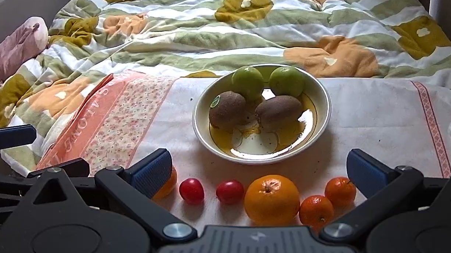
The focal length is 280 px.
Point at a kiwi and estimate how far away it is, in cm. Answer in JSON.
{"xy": [276, 113], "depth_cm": 37.2}
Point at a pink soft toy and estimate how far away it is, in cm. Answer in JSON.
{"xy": [27, 42], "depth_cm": 88.5}
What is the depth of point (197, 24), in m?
1.083
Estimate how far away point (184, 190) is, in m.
0.313
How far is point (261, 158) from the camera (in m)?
0.357
